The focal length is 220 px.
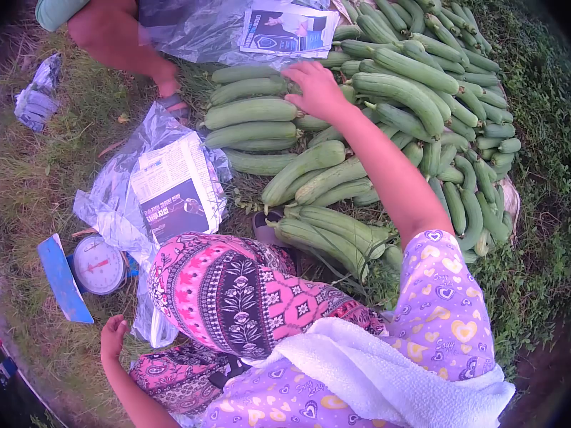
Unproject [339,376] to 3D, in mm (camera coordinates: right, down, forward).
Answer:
(45, 134, 141)

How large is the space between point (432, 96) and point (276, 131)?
411mm

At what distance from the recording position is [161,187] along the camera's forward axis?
57.7 cm

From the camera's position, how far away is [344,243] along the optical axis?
49.7 cm

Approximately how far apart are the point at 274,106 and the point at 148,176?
422 mm

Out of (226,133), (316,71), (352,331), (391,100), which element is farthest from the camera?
(226,133)

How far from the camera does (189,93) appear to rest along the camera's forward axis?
53.4 cm

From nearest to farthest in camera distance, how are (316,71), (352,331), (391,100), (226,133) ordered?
(352,331) → (316,71) → (391,100) → (226,133)

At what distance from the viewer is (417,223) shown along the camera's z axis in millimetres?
276

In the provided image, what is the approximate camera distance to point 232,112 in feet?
1.606

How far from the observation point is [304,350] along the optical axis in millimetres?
184

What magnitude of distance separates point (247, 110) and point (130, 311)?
847 millimetres

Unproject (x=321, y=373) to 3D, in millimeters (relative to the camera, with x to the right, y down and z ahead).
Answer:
(32, 140, 153)

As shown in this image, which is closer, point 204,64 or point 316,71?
point 316,71

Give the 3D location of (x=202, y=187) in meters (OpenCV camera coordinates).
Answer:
(-0.230, -0.075, 0.578)

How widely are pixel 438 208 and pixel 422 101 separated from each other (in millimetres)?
278

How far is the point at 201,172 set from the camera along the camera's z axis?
57.2cm

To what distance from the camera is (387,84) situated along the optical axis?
379 millimetres

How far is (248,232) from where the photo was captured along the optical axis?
64.8 centimetres

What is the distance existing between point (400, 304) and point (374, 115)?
419 millimetres

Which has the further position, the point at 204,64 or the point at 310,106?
the point at 204,64

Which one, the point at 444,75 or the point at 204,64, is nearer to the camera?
the point at 444,75

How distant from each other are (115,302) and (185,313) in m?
0.789
